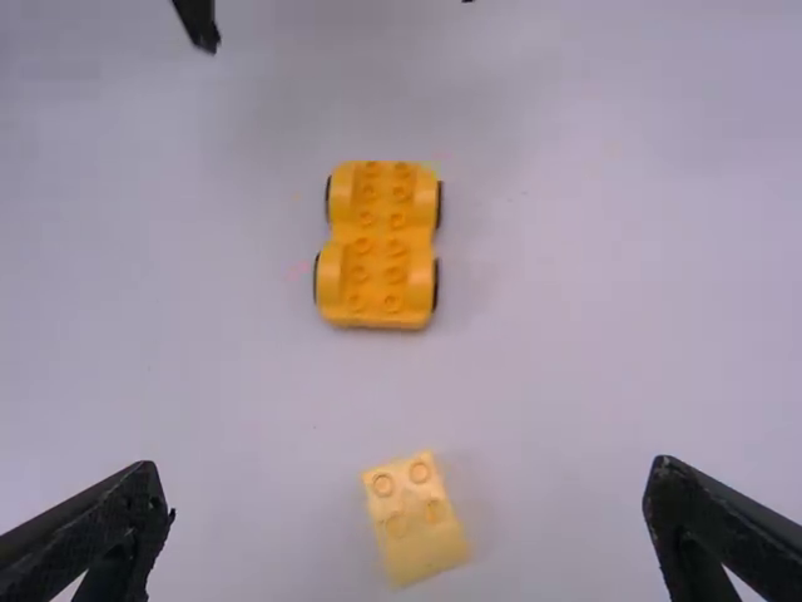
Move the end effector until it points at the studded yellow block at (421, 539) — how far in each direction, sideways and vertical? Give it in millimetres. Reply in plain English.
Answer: Slide 7 millimeters right and 96 millimeters down.
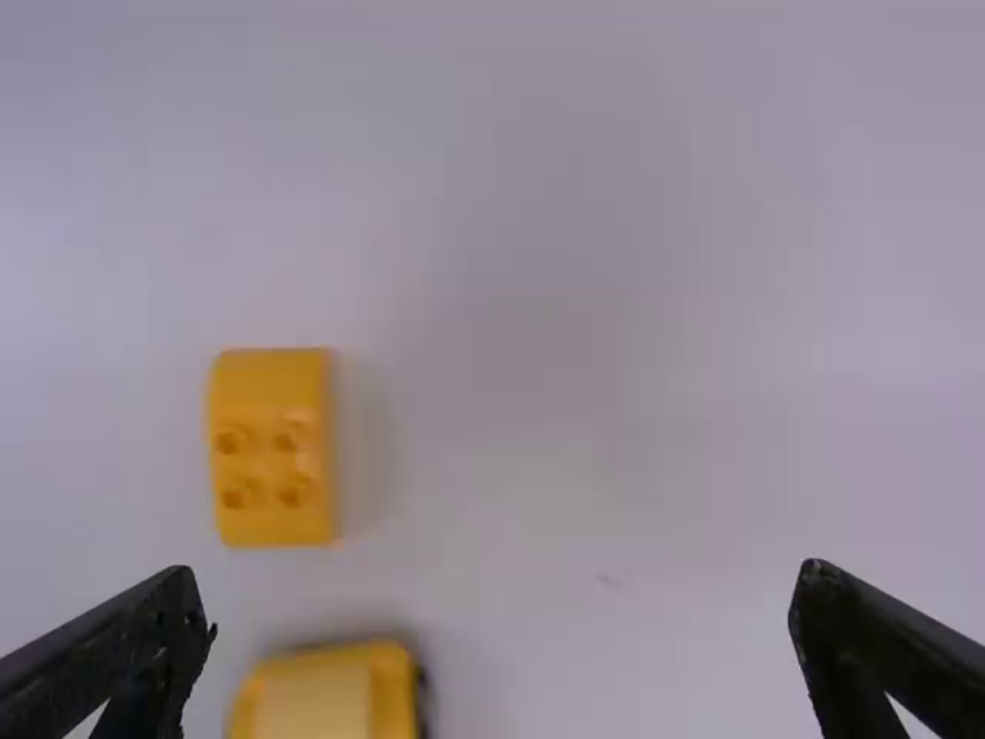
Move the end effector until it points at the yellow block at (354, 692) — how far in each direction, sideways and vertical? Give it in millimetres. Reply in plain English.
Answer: Slide 41 millimeters left and 85 millimeters down.
